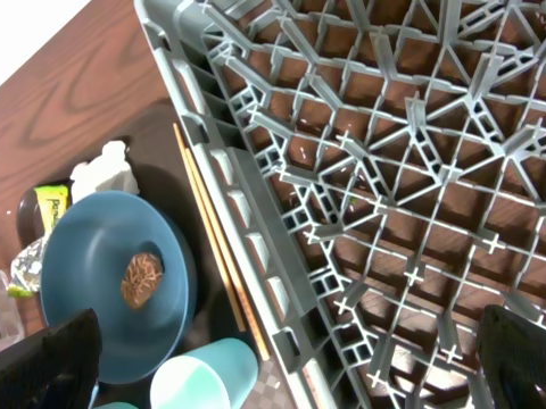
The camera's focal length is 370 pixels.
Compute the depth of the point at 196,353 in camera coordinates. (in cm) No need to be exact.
Somewhere near 32cm.
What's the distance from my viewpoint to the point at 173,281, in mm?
That's 417mm.
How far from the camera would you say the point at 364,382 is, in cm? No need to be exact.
Around 33cm.
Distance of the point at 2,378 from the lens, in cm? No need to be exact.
Estimated at 6cm.
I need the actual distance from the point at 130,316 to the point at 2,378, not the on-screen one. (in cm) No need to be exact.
It's about 41cm.
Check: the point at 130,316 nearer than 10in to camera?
nope
